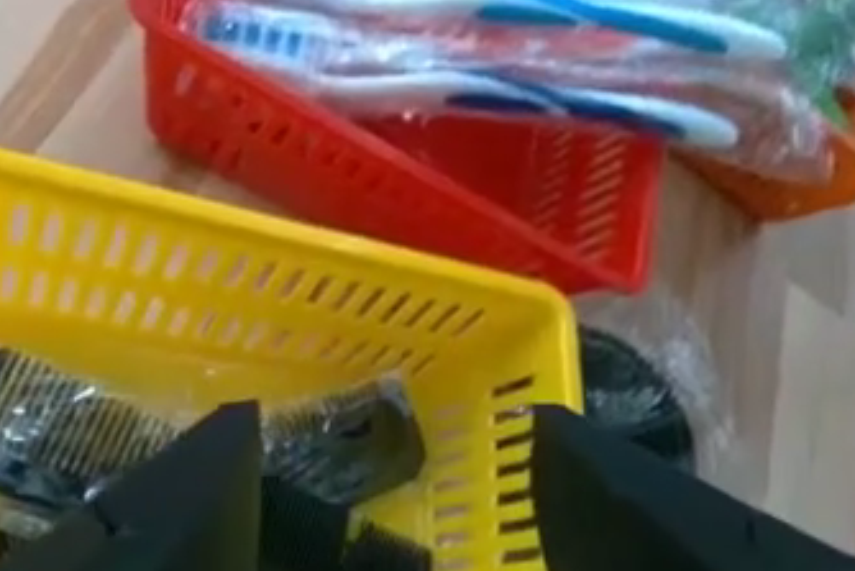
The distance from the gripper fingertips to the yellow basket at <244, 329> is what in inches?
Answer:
4.4
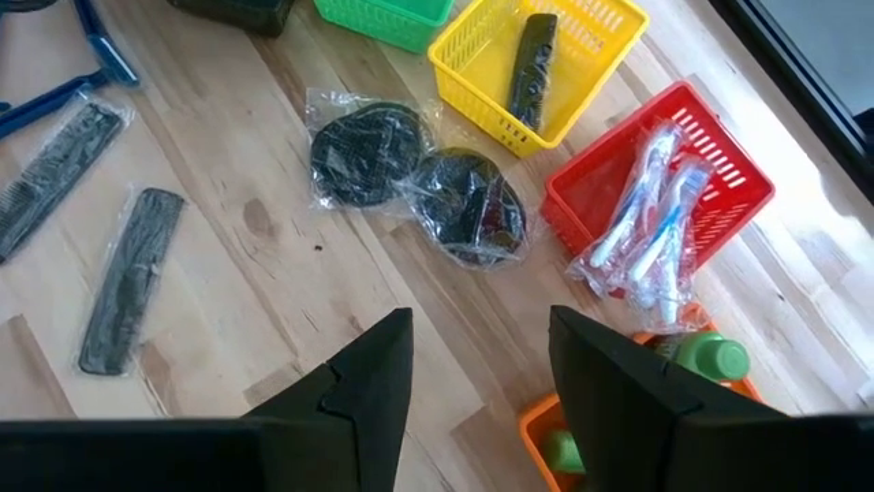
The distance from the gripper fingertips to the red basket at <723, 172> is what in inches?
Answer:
13.0
